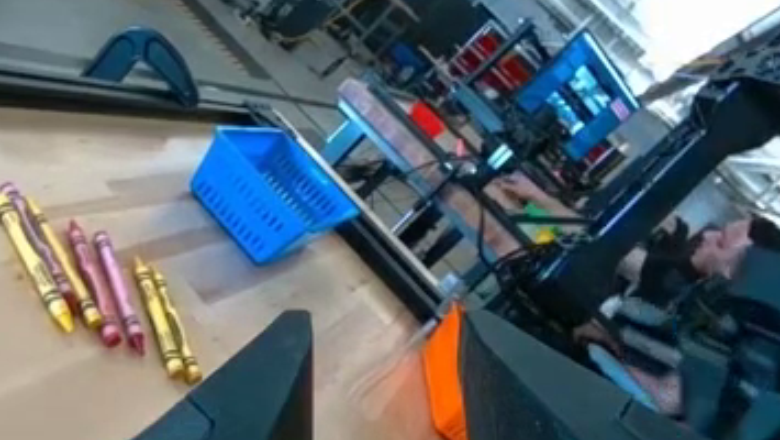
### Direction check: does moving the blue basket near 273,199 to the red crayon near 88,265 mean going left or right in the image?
Left.

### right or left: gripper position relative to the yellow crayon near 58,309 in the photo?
Right.

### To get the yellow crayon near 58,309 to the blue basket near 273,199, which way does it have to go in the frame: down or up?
Up.

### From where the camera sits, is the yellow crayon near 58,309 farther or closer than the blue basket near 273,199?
Closer.

